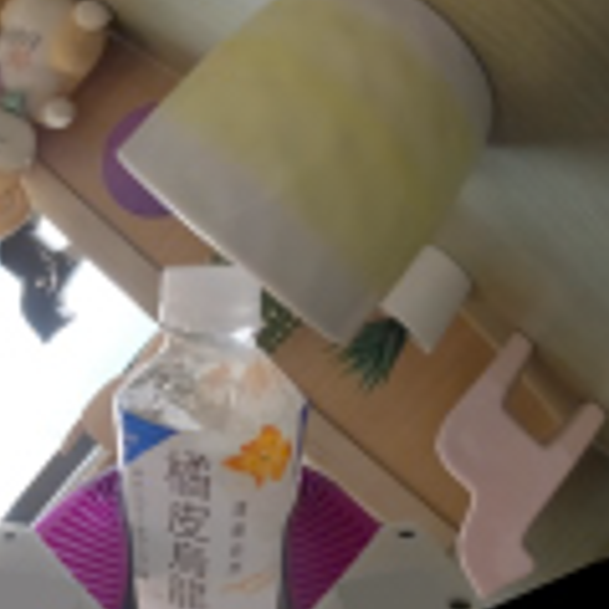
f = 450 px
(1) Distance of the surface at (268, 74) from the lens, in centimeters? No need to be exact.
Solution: About 10 centimeters.
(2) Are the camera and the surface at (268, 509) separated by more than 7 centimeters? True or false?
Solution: True
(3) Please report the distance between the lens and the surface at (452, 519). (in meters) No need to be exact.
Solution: 0.42 meters from the camera.
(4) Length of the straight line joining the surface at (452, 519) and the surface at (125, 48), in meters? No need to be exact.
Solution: The distance is about 0.61 meters.
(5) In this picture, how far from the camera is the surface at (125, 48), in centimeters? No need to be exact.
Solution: It's roughly 39 centimeters from the lens.
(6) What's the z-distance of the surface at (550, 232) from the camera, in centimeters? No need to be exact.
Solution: Close to 16 centimeters.
